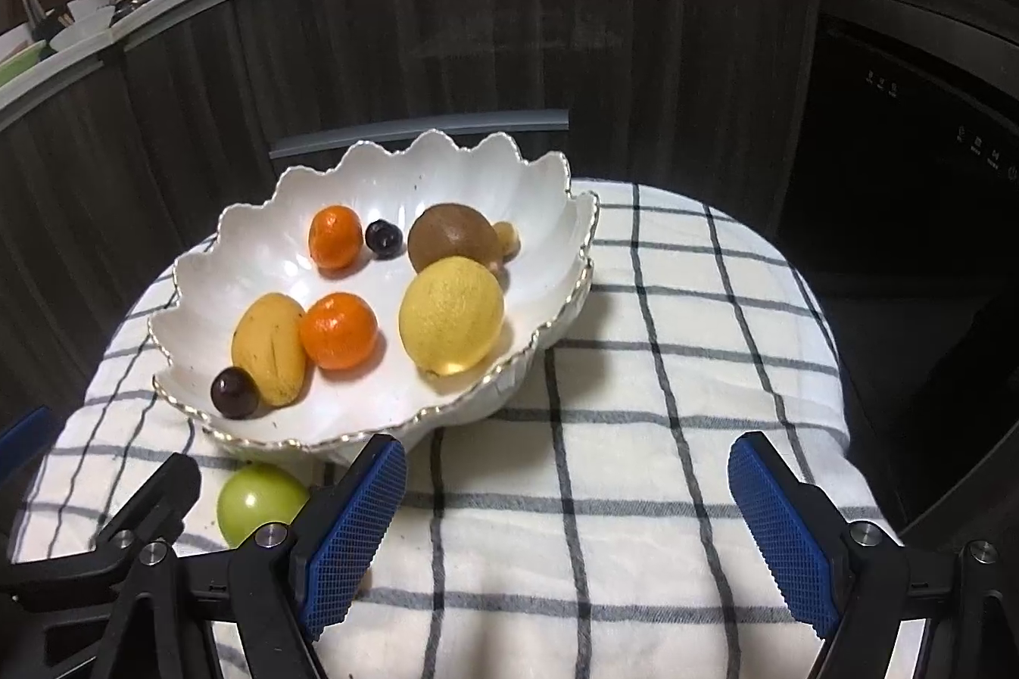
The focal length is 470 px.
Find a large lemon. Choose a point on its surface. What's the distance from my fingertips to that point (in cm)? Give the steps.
Where the fingertips would meet: pixel (570, 437), depth ≈ 12.9 cm
Large lemon: pixel (452, 309), depth ≈ 22.0 cm
Ahead = object depth - fingertip depth = 22.0 - 12.9 = 9.1 cm
Right of the fingertips ≈ -5.6 cm
Down from the fingertips ≈ -3.6 cm
Straight-line distance = √(ahead² + right² + down²) = √(9.1² + (-5.6)² + (-3.6)²) = 11.3 cm
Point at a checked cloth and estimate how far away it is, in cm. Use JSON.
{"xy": [569, 596], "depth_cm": 16.7}
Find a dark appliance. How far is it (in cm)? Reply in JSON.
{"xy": [961, 220], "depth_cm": 34.9}
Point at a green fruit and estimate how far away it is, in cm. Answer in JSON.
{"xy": [258, 496], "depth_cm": 15.4}
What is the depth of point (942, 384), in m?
0.395
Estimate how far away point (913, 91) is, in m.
0.386
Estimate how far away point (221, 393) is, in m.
0.191
